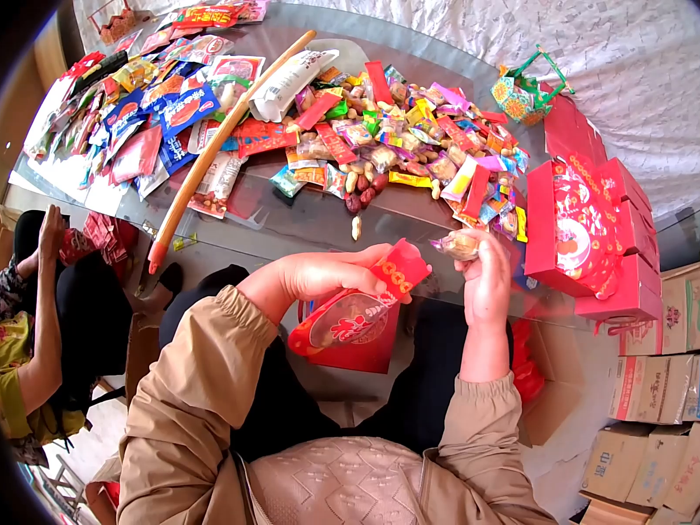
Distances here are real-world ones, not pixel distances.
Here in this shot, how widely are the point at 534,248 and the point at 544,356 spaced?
57.0 centimetres

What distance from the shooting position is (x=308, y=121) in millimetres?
415

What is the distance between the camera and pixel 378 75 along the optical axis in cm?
44.5

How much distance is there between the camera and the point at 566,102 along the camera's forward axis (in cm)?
63.6

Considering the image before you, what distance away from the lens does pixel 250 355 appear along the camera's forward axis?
262mm

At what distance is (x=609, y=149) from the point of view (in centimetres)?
67.1

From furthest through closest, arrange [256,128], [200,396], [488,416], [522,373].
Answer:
[522,373] > [256,128] > [488,416] > [200,396]

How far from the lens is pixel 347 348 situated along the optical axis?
1.908 feet

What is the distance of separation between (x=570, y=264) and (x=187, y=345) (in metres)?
0.660

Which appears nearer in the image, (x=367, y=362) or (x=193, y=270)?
(x=367, y=362)

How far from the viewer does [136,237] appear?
696 millimetres

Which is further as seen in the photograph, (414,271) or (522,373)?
(522,373)

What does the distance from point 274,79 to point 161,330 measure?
44.2 centimetres

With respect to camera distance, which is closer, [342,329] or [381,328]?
[342,329]

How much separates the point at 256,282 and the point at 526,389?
3.275 ft

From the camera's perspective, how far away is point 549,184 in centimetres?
43.7

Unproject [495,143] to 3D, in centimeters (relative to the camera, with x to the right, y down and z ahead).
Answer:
(32.4, -27.7, 50.9)

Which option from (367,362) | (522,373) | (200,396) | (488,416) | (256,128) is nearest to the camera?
(200,396)

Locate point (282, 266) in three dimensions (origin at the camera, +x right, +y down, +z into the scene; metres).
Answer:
(-0.073, 0.005, 0.288)

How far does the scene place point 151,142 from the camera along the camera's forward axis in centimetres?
36.5

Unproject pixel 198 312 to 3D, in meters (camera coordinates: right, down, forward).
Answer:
(-0.166, 0.052, 0.257)

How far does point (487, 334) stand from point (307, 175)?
0.355 m

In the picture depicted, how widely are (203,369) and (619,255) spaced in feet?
2.600
